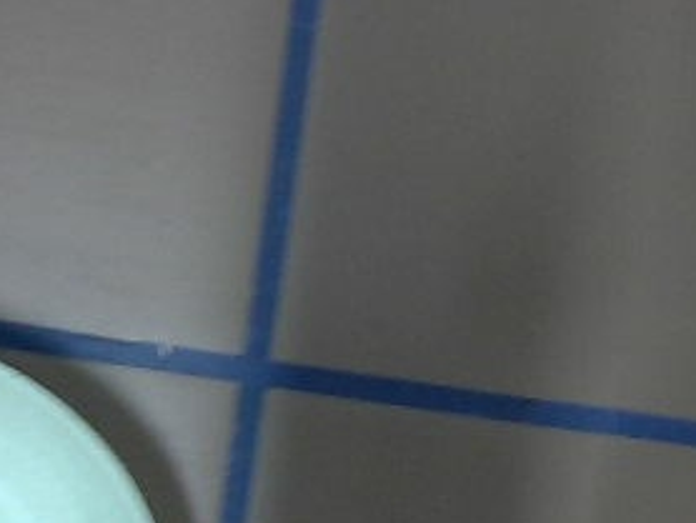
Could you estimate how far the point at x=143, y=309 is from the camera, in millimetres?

414 mm

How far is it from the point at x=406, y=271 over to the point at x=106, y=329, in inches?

4.3 in

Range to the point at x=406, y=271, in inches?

16.3 in

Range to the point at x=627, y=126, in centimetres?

41.2 cm

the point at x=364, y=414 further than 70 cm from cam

no

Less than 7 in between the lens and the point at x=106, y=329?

no

